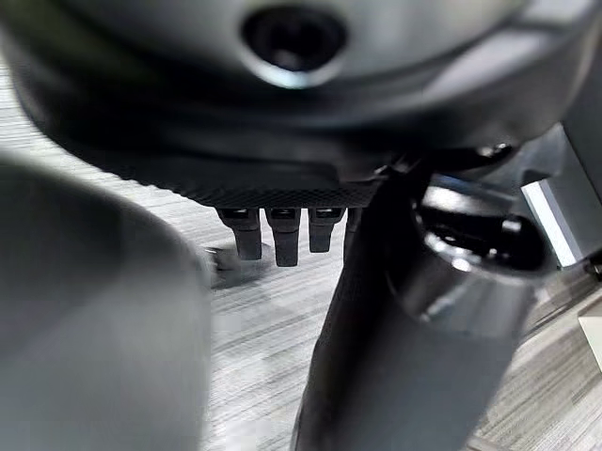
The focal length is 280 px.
In camera coordinates, pixel column 519, row 171 has a depth of 6.7 centimeters.
In camera coordinates, pixel column 138, row 64 has a depth of 4.6 centimeters.
In camera coordinates, pixel column 365, row 374 has a depth of 7.6 centimeters.
